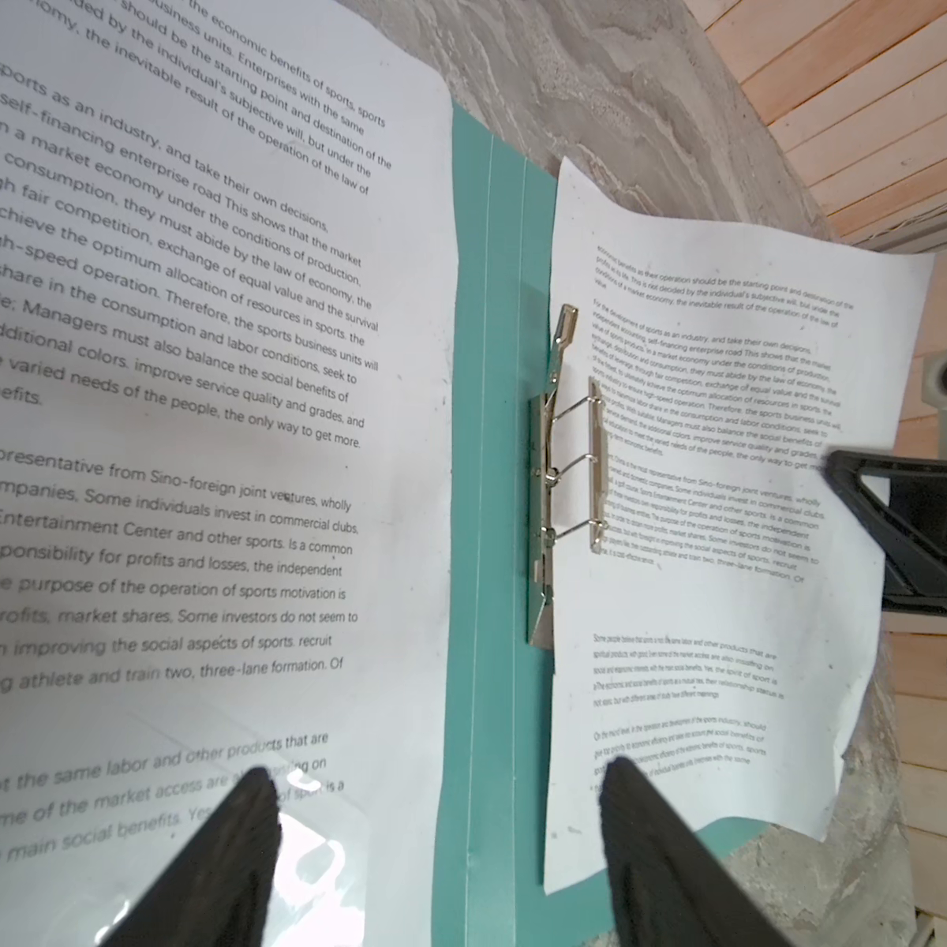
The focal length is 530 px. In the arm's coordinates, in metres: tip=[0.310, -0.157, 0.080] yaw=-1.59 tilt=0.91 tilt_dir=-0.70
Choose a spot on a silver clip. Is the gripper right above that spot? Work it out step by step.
Silver clip: at (540, 436)
Where the gripper would land: (278, 725)
Error right in the image ≈ 0.101 m
Error up in the image ≈ 0.093 m
Image right, in the arm's axes = (cos(yaw), sin(yaw)) = (cos(-1.59), sin(-1.59)) = (-0.019, -1.000)
Image up, in the arm's axes = (-sin(yaw), cos(yaw)) = (1.000, -0.019)
Move = error right · image right + error up · image up = 0.101 · (-0.019, -1.000) + 0.093 · (1.000, -0.019) = (0.091, -0.103) m
Target = tip + move = (0.310, -0.157) + (0.091, -0.103) = (0.401, -0.260) m
Length of the move = √(0.091² + (-0.103)²) = 0.137 m
Lined up (within 0.02 m)? 0.137 ≥ 0.02, so no
